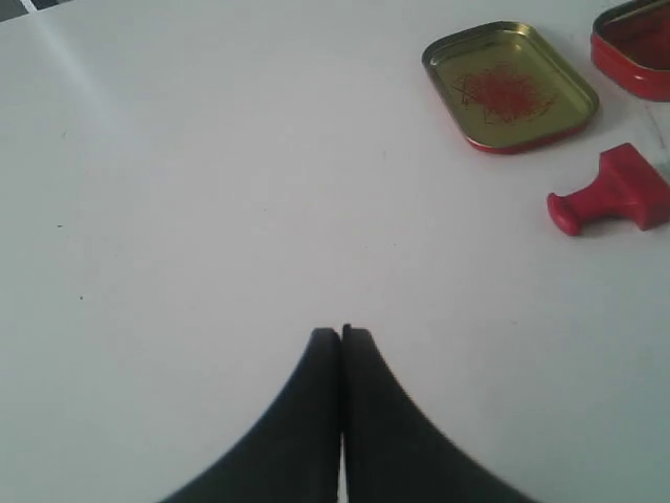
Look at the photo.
What depth would a depth sensor at the camera report for the surface at (x=573, y=245)? A rough figure will do. Spell it out. twenty-seven centimetres
What depth would a depth sensor at the camera report for the surface at (x=406, y=116)? A rough figure will do. Spell it out. thirty-seven centimetres
What depth would a depth sensor at the camera report for the surface at (x=639, y=322)? A rough figure will do. Spell it out. twenty-three centimetres
What depth would a depth sensor at the camera report for the surface at (x=533, y=270)? A rough figure will do. Spell it out. twenty-six centimetres
What depth would a depth sensor at the camera report for the surface at (x=296, y=246)? A rough figure will do. Spell it out. thirty-one centimetres
What depth would a depth sensor at the camera report for the surface at (x=629, y=88)? A rough figure will do. Spell it out. thirty-three centimetres
